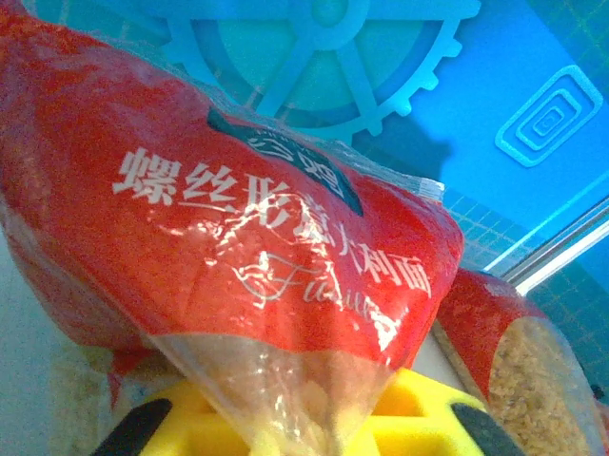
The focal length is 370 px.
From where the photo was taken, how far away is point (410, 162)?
17.83 inches

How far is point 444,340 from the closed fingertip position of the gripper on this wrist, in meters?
0.231

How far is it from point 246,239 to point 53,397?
0.117m

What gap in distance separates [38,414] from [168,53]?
0.266m

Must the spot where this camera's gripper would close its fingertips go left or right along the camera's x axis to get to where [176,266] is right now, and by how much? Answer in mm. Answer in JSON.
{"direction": "left", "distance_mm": 23}

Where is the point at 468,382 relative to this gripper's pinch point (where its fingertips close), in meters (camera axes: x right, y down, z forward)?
(0.118, 0.079, 0.174)

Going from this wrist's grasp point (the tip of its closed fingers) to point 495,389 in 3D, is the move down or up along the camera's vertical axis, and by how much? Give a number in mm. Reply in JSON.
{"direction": "down", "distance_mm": 81}

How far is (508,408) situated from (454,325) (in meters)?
0.065

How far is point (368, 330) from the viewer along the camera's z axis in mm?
68

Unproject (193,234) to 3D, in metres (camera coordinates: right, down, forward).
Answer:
(-0.019, 0.001, 0.063)

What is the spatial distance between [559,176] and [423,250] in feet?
1.907

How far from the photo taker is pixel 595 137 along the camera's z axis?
502 millimetres

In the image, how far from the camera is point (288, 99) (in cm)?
35.1

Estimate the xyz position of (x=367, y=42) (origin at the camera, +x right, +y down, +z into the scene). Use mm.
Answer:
(58, -169, 335)

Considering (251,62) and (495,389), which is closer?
(495,389)

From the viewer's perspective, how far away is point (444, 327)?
293mm

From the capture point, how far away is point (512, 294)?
1.074 feet

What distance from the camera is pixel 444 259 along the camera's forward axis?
3.54 inches

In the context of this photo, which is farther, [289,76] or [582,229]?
[582,229]

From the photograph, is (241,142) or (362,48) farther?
(362,48)

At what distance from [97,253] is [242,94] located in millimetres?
303

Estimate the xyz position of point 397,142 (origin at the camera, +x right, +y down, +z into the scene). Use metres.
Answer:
(0.106, -0.098, 0.424)

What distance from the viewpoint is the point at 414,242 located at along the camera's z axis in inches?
3.43

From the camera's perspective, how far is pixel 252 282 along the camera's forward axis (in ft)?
0.209

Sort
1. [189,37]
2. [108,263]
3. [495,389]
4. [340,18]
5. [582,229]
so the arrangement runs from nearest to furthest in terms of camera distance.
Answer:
[108,263], [495,389], [189,37], [340,18], [582,229]

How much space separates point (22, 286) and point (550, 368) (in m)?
0.338

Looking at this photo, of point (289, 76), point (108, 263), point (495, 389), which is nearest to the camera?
point (108, 263)
